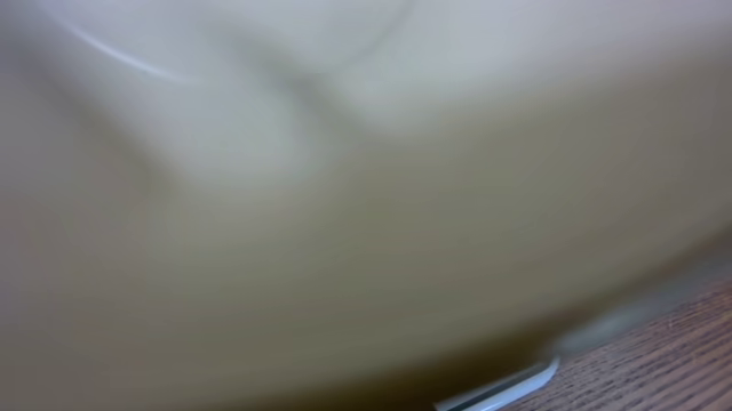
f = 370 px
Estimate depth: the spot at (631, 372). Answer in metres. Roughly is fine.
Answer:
0.15 metres
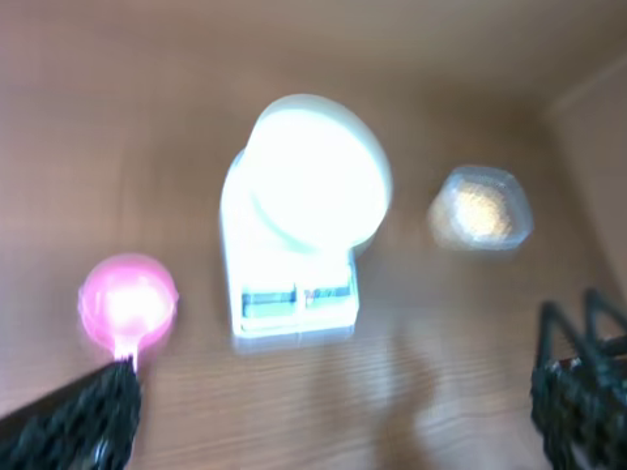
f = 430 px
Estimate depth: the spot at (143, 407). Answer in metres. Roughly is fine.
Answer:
0.38 metres
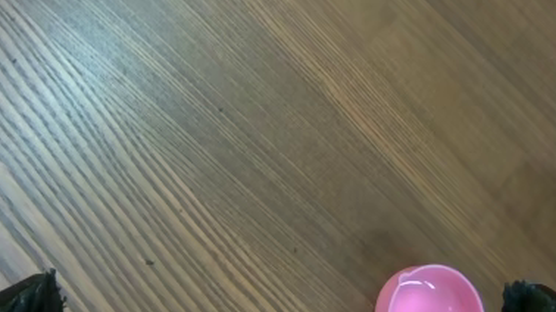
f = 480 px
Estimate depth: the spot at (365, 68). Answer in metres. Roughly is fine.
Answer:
0.37 metres
